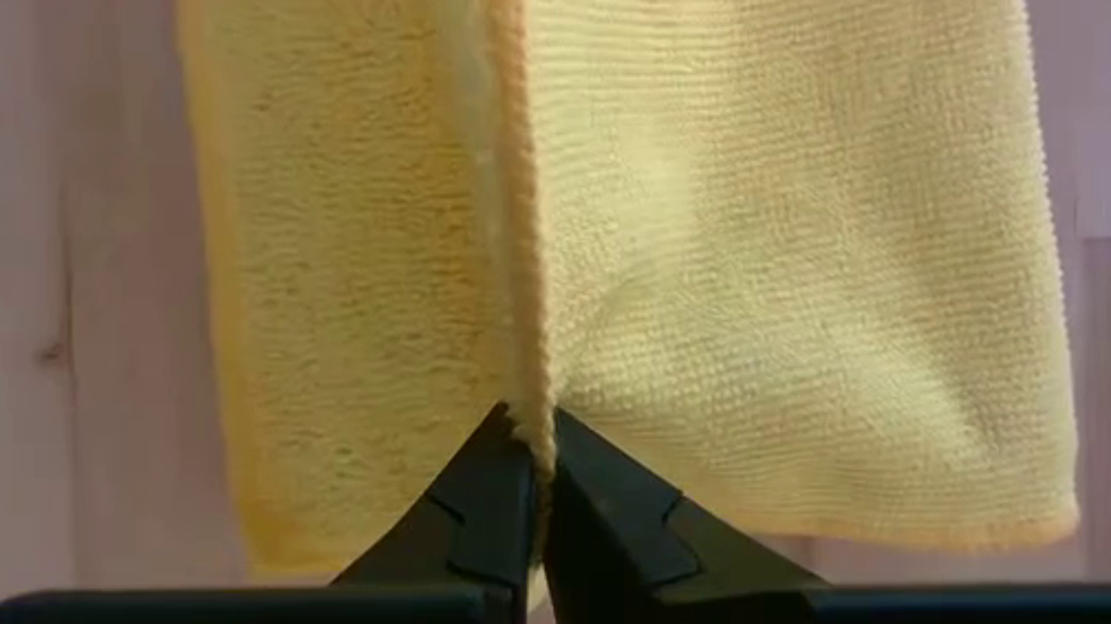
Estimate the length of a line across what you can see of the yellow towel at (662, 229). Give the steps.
Actual span ≈ 15.2 cm
Opposite edges: (209, 247), (1048, 215)
Span in the image = √((1048 − 209)² + (247 − 215)²) = 840 px
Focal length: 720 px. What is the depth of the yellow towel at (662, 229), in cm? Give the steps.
Distance from the camera = focal length × actual span ÷ span in the image = 720 × 15.2 ÷ 840 = 13.0 cm
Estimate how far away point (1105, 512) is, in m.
0.143
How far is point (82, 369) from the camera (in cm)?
13.8
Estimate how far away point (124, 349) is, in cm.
13.8
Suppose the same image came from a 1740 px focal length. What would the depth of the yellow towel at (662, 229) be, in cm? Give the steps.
Distance from the camera = focal length × actual span ÷ span in the image = 1740 × 15.2 ÷ 840 = 31.5 cm
